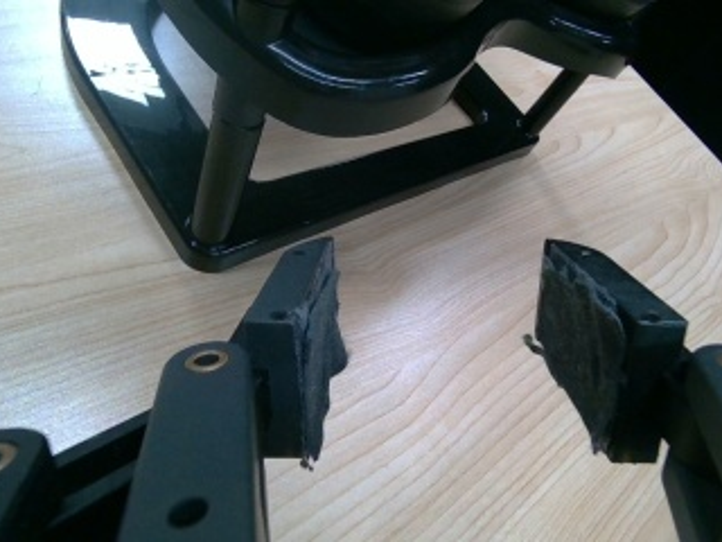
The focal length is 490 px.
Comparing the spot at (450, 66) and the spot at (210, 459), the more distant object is the spot at (450, 66).
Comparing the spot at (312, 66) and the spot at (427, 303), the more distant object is the spot at (427, 303).
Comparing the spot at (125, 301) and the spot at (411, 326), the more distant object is the spot at (411, 326).
